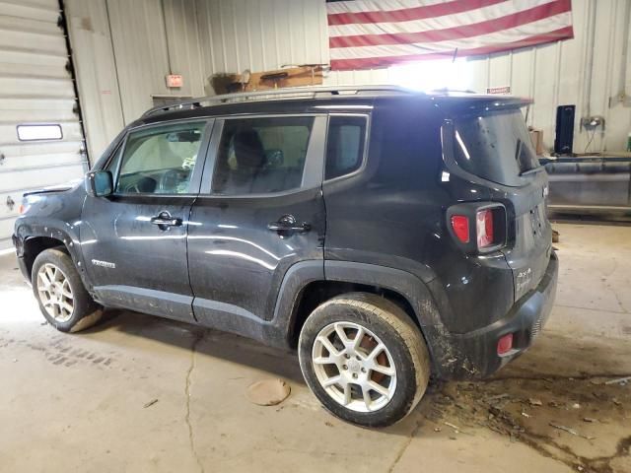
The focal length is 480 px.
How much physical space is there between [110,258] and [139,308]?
0.40 metres

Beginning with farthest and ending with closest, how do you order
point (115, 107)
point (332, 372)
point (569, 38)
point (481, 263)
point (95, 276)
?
point (115, 107) → point (569, 38) → point (95, 276) → point (332, 372) → point (481, 263)

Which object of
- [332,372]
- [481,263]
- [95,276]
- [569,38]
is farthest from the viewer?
[569,38]

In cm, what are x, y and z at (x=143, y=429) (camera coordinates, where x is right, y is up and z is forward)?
(-92, -103, 258)

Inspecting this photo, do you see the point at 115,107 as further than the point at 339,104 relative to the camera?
Yes

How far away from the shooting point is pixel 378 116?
2.32 m

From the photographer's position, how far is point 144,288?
3221 mm

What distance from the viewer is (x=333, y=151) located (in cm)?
242

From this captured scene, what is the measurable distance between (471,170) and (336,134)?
692 millimetres

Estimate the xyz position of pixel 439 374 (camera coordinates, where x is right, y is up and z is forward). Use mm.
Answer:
(597, -668, 2322)

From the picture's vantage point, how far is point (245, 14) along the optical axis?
9.91 m

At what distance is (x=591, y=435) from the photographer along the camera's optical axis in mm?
2336

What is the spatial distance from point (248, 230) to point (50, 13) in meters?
7.34

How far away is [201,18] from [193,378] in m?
9.28

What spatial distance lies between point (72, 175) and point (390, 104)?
24.7 ft

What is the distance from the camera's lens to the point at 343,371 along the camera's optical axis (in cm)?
250

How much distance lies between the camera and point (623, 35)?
7.14 metres

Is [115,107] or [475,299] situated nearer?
[475,299]

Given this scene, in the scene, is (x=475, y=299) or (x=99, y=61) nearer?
(x=475, y=299)

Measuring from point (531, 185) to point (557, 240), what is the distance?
3943 millimetres

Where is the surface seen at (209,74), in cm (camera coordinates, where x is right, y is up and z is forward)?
(-232, 355, 1054)

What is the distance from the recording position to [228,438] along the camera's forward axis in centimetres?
247

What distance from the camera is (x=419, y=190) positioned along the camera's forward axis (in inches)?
85.2
